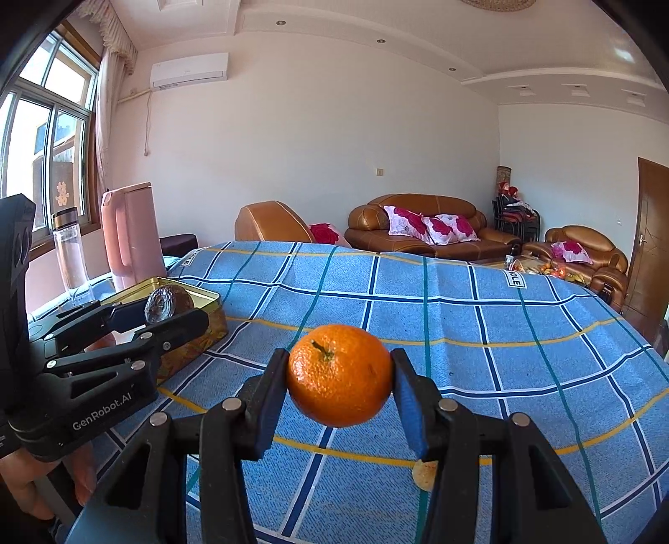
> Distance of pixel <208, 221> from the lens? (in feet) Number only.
7.3
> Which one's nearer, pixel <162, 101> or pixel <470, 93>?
pixel <162, 101>
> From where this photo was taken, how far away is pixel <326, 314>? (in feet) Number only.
1.1
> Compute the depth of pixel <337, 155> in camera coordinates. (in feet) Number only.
8.1
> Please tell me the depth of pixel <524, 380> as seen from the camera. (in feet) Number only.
0.7
